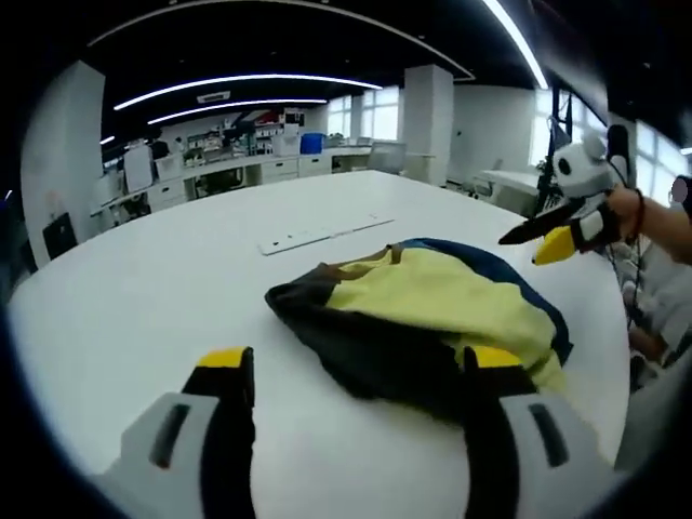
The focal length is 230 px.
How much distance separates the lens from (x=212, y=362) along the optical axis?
83 mm

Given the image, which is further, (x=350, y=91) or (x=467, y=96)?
(x=350, y=91)

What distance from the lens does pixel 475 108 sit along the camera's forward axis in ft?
11.295

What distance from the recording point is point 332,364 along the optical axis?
181 mm

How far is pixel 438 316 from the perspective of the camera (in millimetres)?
170

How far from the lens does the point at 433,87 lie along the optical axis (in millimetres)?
3045

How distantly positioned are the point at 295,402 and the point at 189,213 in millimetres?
701

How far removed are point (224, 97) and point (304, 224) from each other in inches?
226.66

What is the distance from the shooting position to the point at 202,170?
1.896 meters

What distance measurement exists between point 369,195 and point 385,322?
57.4 cm

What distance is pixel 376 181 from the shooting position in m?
0.913

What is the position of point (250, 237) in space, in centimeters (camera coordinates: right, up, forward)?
(-21.2, 3.7, 42.4)

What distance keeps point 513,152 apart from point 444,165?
144.2cm

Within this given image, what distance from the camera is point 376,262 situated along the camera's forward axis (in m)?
0.340

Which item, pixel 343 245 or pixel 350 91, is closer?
pixel 343 245

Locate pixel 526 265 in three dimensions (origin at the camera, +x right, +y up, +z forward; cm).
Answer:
(32.0, -1.8, 34.1)

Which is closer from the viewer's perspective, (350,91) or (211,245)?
(211,245)

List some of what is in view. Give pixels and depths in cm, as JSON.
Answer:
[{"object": "white strip", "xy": [324, 233], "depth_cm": 43.7}, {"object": "garment", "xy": [433, 313], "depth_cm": 17.7}, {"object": "white table", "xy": [162, 282], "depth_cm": 27.6}]
